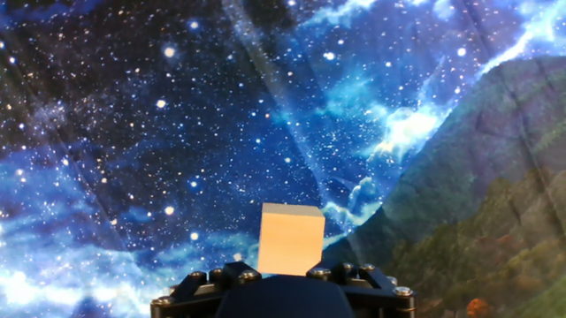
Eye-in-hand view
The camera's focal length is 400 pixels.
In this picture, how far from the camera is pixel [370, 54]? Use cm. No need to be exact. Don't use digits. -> Forty-two centimetres
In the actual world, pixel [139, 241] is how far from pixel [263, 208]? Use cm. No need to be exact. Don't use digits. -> Fourteen centimetres
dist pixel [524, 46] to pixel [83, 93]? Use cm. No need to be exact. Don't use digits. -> Forty-seven centimetres
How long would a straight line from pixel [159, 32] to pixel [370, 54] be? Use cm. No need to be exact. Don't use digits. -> Twenty-two centimetres
